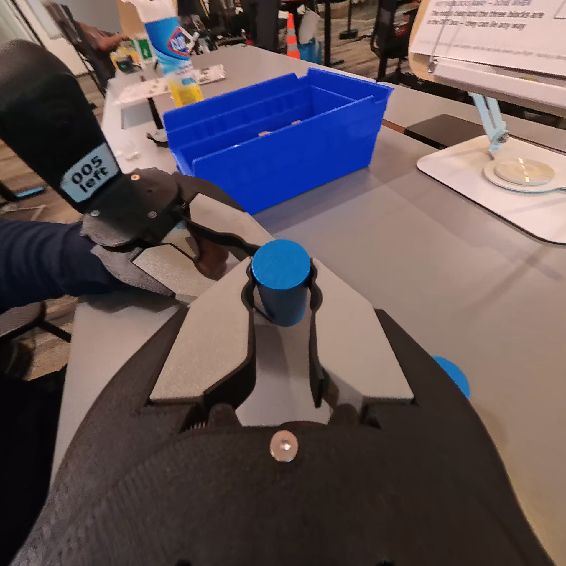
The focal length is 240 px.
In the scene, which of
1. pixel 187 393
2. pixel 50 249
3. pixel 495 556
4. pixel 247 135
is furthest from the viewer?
pixel 247 135

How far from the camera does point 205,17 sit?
13.724ft

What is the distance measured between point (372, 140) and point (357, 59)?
4.827 metres

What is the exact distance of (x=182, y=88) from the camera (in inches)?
25.50

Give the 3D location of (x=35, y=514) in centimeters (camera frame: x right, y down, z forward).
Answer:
(-24.3, 22.8, 23.4)

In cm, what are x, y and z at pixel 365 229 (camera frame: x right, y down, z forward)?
(10.6, -6.9, 30.6)

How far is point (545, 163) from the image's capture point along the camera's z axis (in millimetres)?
328

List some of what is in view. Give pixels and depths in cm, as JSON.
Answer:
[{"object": "blue bin", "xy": [275, 171], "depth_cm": 31.7}, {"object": "blue cylinder", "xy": [280, 269], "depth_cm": 11.7}, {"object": "spray bottle", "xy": [174, 52], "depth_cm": 59.5}]

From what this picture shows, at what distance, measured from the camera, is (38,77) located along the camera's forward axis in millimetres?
106

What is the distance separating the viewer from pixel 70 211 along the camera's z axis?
2027mm

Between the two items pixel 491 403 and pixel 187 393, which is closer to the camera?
pixel 187 393

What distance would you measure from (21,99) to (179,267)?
0.100m

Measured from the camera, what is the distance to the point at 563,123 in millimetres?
1663

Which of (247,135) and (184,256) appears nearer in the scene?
(184,256)

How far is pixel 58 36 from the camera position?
4053 millimetres

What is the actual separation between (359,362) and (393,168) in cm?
40.4

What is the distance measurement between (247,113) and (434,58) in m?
0.293

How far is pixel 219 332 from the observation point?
3.24 inches
